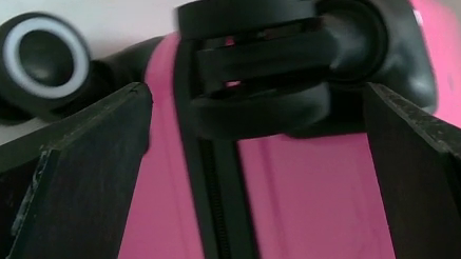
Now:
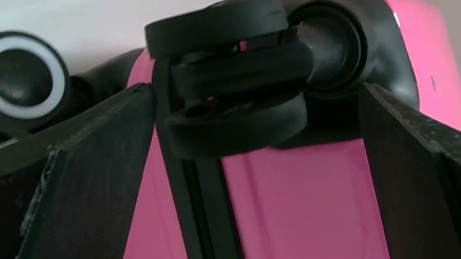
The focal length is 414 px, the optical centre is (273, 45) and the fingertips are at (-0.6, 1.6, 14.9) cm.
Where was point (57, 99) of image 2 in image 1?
[79, 81]
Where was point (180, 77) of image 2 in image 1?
[206, 61]
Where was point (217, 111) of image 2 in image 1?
[243, 94]
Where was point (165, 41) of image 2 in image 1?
[194, 23]
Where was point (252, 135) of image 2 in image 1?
[276, 118]
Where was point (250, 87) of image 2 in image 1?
[275, 72]
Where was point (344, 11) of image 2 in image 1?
[368, 4]
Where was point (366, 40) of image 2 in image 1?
[388, 34]
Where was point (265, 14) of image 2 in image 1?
[292, 1]
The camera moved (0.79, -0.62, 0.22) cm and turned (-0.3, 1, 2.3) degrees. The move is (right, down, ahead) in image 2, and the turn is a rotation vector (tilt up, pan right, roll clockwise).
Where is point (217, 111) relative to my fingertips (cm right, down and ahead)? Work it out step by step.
Match in image 1: (243, 94)
Lens distortion: small
Without the rotation = (243, 94) rotated by (0.3, -1, -2.3) degrees = (238, 93)
Parallax in x = 238 − 217 = 21 px
Pixels from centre = 238 − 273 = -35 px
Depth = (focal length × move right − pixels from centre × move ahead) / parallax = (414 × 0.79 − (-35) × 0.22) / 21 = (327.06 − (-7.7)) / 21 = 334.76 / 21 = 15.9 cm
Right of the camera = (x − centre x) × depth / focal length = (217 − 273) × 15.9 / 414 = -2.2 cm
Down from the camera = (y − centre y) × depth / focal length = (111 − 45) × 15.9 / 414 = 2.5 cm
Offset = (right, down, depth) − fingertips = (-2.2, 2.5, 15.9) − (-0.6, 1.6, 14.9) = (-1.6, 0.9, 1.0) cm
Is that point where the fingertips would close? maybe
